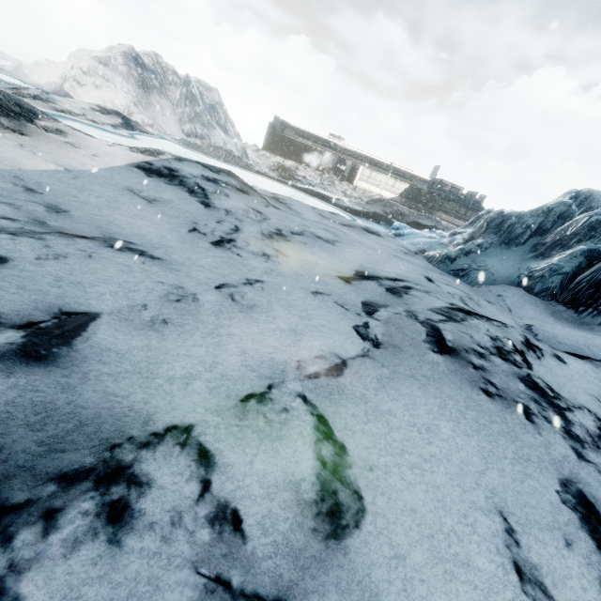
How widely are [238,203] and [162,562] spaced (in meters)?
8.63

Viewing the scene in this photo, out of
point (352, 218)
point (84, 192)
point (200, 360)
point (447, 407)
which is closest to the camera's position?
point (200, 360)

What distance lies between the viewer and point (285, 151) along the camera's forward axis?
42.3 metres

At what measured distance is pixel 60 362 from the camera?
2076 mm

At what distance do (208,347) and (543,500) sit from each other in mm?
3354

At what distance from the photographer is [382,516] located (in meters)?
2.08

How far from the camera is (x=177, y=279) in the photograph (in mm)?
3939

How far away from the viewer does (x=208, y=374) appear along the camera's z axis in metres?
2.61

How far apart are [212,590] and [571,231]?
14824mm

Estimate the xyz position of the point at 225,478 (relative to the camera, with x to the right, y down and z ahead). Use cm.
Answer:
(-45, 107, 181)

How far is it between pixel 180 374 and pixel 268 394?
2.47 ft

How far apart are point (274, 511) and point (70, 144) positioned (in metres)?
9.83

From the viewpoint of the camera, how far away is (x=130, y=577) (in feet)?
4.12

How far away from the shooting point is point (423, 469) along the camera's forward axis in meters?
2.61

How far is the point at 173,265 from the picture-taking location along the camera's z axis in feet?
14.1

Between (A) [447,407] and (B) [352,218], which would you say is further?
(B) [352,218]

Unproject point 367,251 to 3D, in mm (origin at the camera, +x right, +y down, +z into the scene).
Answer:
(2341, -1719, 10477)

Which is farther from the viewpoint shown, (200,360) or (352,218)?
(352,218)

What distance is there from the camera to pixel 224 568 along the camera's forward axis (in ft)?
4.70

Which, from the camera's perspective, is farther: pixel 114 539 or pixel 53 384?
pixel 53 384

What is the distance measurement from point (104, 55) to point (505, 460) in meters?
32.5

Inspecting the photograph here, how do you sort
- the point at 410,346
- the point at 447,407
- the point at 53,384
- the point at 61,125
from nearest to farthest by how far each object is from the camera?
1. the point at 53,384
2. the point at 447,407
3. the point at 410,346
4. the point at 61,125

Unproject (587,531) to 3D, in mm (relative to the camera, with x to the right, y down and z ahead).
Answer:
(2405, 1933, 2520)
